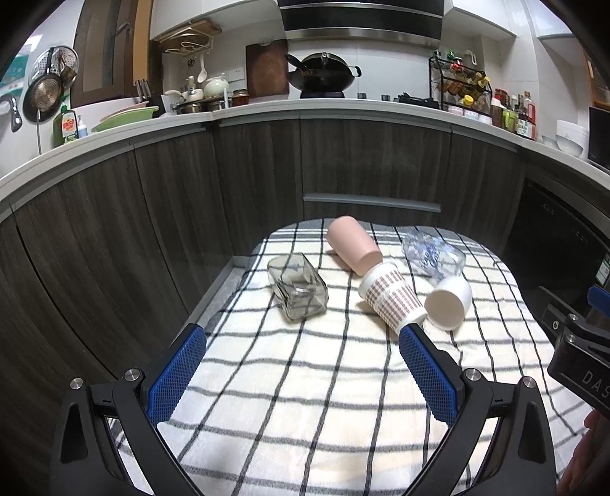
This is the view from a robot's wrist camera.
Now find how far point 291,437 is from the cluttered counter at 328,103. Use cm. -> approximately 90.8 cm
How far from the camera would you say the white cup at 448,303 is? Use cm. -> approximately 27.9 cm
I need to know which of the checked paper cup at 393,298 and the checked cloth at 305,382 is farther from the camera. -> the checked paper cup
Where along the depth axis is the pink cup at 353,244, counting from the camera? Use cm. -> approximately 40.4 cm
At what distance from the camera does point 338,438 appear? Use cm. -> approximately 18.7 cm
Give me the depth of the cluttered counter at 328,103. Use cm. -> approximately 70.4 cm
